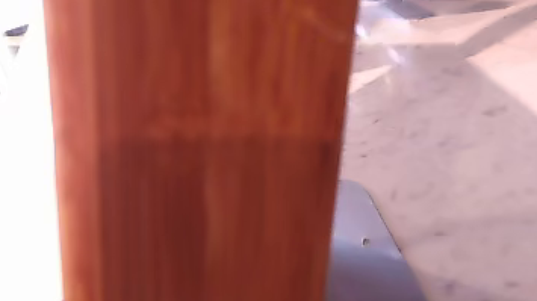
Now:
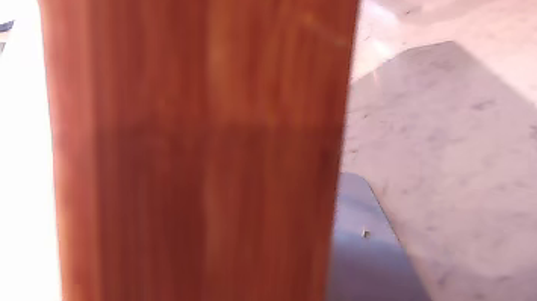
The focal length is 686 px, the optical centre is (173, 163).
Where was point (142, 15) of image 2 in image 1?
[137, 10]
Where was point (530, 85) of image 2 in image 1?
out of view
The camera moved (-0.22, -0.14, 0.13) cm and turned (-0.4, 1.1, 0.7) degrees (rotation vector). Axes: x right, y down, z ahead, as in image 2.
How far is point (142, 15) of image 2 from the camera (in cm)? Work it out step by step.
Same point in image 1: (137, 10)
Lens distortion: small
Without the rotation = (137, 10) rotated by (0.4, -1.1, -0.7) degrees = (122, 5)
Shift in x = 122 - 142 = -20 px
Pixels from centre = 122 - 173 = -51 px
Depth = (focal length × move right - pixels from centre × move ahead) / shift = (686 × (-0.22) - (-51) × 0.13) / (-20) = (-150.92 - (-6.63)) / (-20) = -144.29 / (-20) = 7.2 cm
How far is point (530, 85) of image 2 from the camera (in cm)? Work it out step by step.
Same point in image 1: out of view, so can't triangulate
Depth by eye ≈ 39.1 cm
